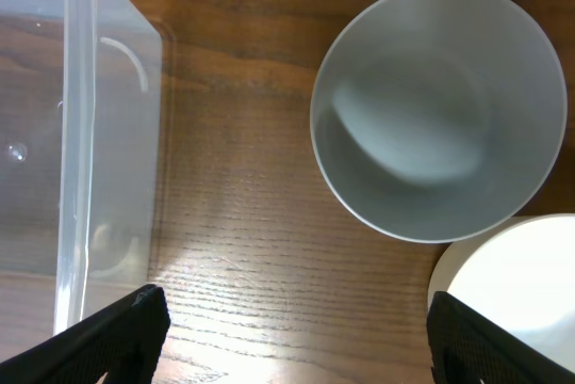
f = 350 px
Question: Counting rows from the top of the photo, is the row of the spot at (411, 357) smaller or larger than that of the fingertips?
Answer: larger

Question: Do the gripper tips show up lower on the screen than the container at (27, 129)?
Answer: yes

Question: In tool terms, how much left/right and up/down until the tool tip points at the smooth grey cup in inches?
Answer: right: 3.4 inches / up: 1.3 inches

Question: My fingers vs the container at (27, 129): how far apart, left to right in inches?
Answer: left: 6.5 inches

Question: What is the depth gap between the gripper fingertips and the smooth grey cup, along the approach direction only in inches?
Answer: about 5.4 inches

